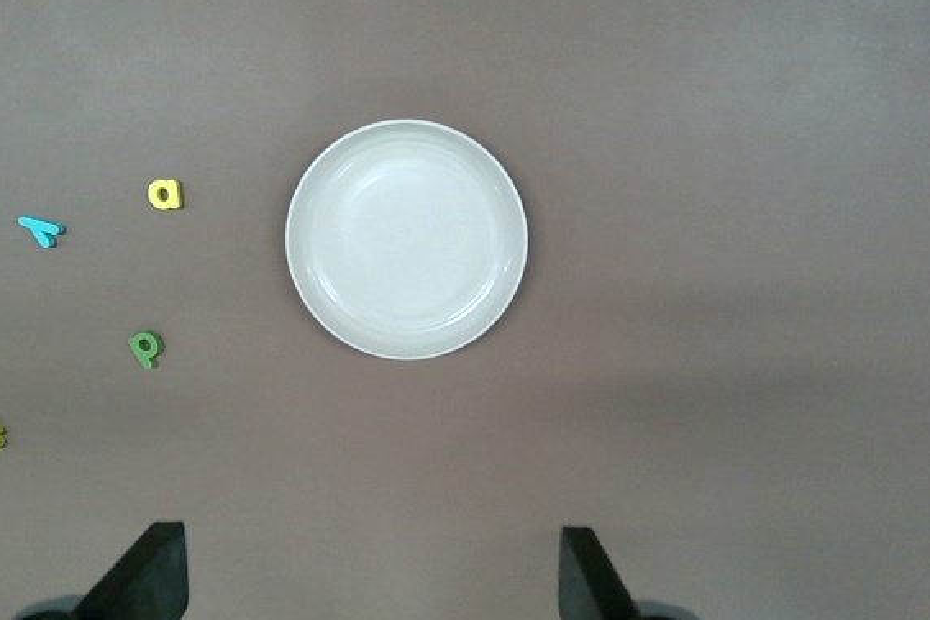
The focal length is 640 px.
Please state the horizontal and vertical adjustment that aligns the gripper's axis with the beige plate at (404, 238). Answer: Right by 0.0cm and up by 7.5cm.
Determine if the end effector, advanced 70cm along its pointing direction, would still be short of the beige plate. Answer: No.
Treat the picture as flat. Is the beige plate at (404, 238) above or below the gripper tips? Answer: Above.
